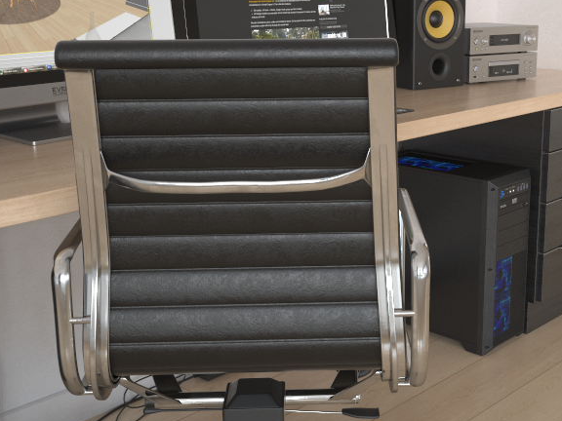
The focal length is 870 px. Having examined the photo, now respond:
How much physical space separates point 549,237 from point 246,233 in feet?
4.81

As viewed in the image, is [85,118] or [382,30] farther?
[382,30]

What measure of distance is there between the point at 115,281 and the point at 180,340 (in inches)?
5.5

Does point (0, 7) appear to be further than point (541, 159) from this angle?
No

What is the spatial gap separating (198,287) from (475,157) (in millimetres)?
1483

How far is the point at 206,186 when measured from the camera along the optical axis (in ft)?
4.08

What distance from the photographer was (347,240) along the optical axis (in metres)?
1.36

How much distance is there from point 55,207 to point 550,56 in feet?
7.23

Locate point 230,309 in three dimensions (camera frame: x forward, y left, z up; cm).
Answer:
(139, 8, -16)

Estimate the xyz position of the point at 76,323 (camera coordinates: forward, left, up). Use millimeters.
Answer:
(1375, 315, -174)

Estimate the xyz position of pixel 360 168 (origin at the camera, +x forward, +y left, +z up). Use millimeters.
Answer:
(1257, -116, 62)

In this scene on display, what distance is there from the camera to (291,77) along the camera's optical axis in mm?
1214

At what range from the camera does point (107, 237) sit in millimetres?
1351

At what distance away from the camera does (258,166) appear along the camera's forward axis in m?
1.30

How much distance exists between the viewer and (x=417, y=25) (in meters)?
2.49

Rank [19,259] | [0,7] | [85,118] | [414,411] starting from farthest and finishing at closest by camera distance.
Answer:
[414,411] > [19,259] > [0,7] > [85,118]

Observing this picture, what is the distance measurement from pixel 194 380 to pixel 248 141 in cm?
129

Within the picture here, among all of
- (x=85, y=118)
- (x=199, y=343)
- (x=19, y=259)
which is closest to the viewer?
(x=85, y=118)

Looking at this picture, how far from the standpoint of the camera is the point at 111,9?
192cm

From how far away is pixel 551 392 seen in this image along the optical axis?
226 centimetres

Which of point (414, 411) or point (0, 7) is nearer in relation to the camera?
point (0, 7)

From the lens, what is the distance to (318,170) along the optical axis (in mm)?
1299

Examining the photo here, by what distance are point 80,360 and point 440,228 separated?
1059 millimetres
